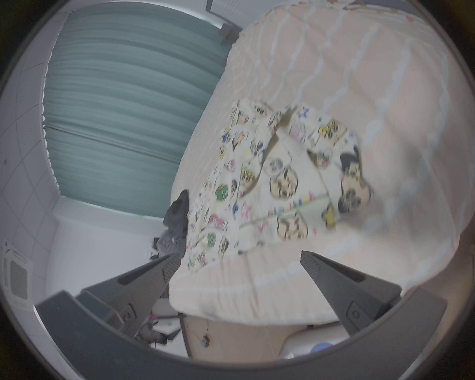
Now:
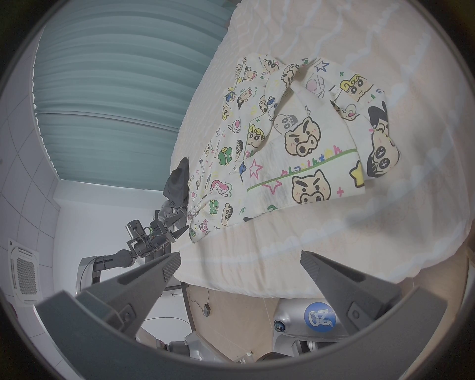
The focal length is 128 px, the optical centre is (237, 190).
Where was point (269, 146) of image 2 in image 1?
[257, 190]
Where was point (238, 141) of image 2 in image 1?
[233, 180]
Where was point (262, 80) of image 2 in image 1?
[252, 125]
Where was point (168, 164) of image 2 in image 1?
[169, 194]
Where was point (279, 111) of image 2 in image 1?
[267, 155]
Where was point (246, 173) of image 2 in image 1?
[238, 212]
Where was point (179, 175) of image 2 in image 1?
[179, 207]
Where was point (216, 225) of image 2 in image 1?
[213, 257]
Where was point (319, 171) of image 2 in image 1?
[298, 212]
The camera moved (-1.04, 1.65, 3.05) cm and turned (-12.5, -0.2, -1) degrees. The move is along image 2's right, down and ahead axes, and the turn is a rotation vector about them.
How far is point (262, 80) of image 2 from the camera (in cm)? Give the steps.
In image 1: (252, 125)
Lens distortion: too large to triangulate
Estimated depth ≈ 22.2 cm
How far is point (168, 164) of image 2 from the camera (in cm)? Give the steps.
In image 1: (169, 194)
Lens distortion: too large to triangulate
Estimated depth ≈ 209.5 cm
